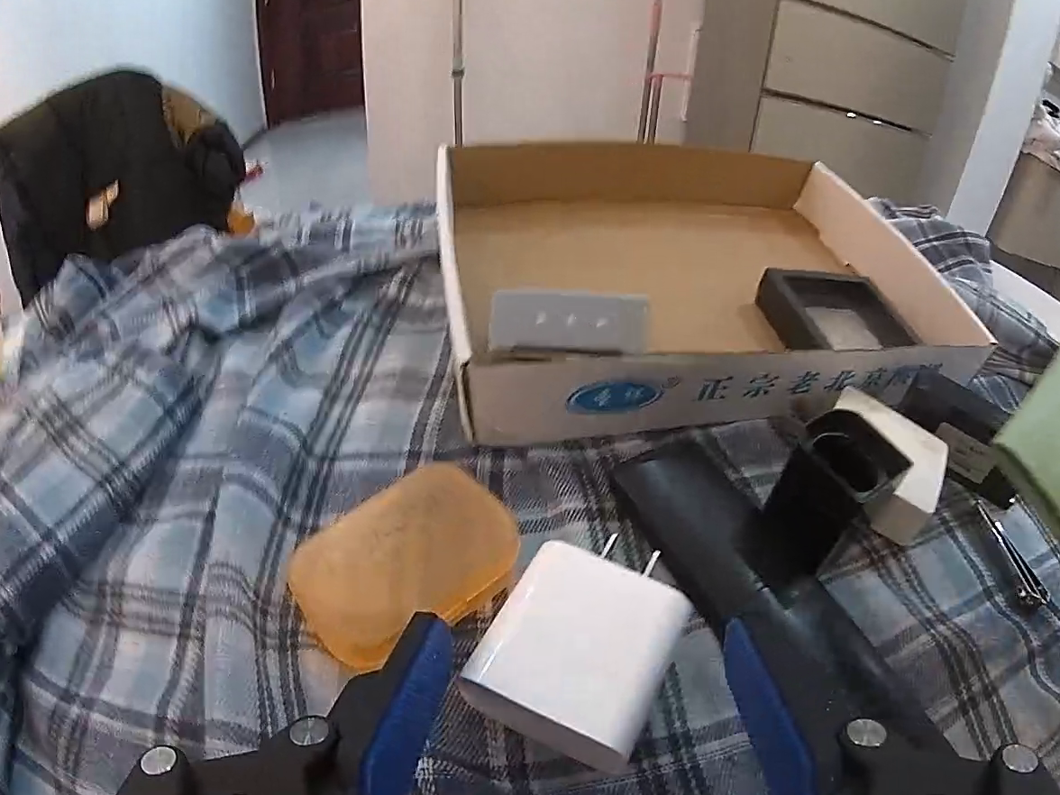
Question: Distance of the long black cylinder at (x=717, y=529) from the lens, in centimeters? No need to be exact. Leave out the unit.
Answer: 16

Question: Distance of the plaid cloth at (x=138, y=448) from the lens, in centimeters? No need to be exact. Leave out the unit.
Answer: 16

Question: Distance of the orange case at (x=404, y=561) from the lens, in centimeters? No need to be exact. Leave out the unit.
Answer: 14

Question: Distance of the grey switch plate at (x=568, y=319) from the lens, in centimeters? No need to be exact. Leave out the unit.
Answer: 16

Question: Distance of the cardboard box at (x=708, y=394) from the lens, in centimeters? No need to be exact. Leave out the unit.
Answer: 19

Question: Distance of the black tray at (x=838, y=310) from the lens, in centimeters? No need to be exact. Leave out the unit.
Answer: 26

